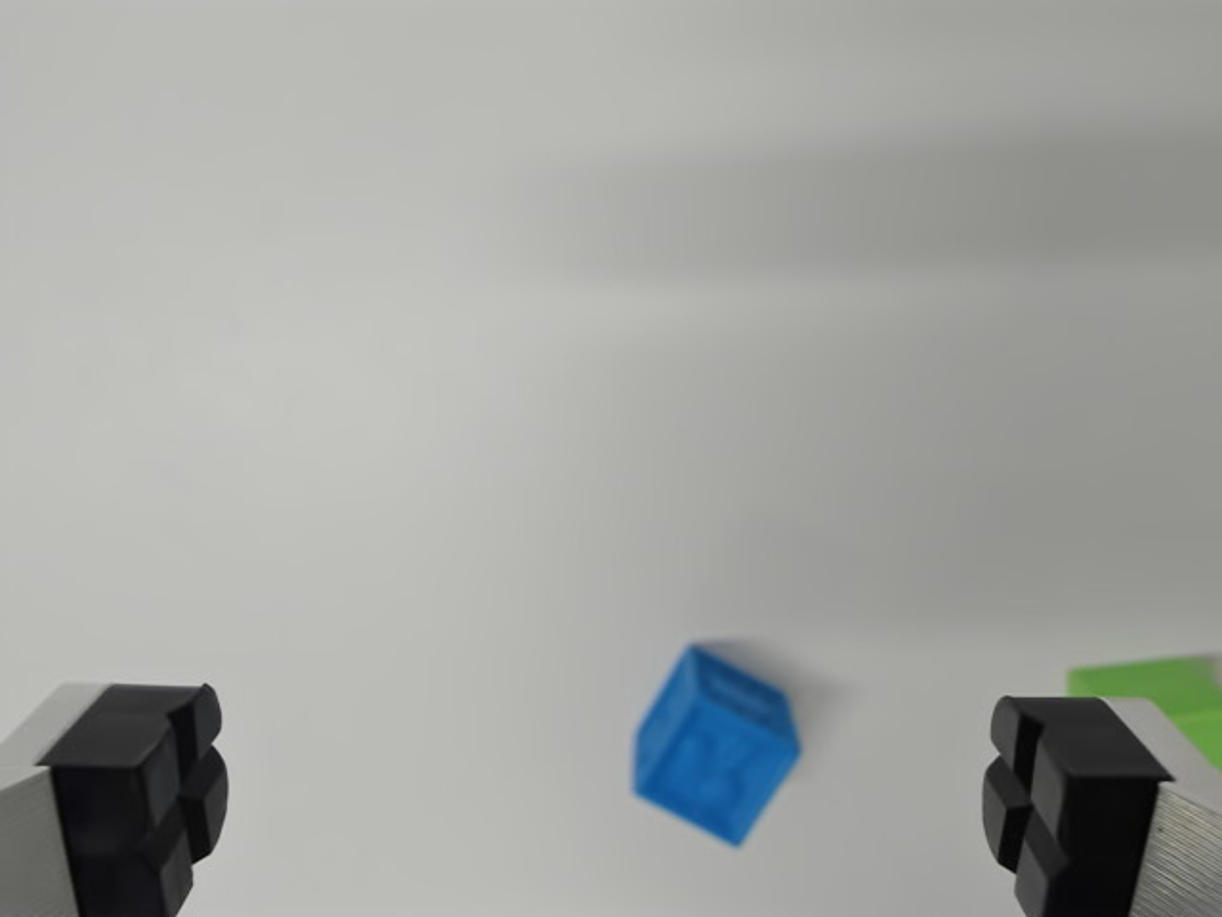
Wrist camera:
The depth at the slightly blurred blue cube is 16 inches.
The real-world width of the slightly blurred blue cube is close to 3 inches.
